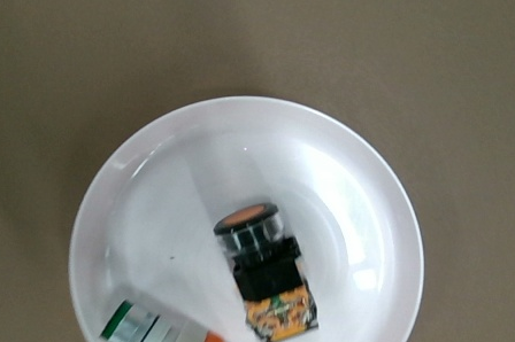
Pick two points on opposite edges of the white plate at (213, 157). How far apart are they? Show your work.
Physical span ≈ 18.4 cm
Edge pixels: (69, 266), (422, 266)
Span in pixels = 422 - 69 = 353 px
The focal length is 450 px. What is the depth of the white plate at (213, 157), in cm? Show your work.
Depth = focal length × physical span / span in pixels = 450 × 18.4 / 353 = 23.5 cm
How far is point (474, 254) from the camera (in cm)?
25.0
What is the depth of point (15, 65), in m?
0.23
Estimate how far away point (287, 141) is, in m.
0.23
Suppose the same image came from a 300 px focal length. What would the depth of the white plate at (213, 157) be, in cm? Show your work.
Depth = focal length × physical span / span in pixels = 300 × 18.4 / 353 = 15.6 cm
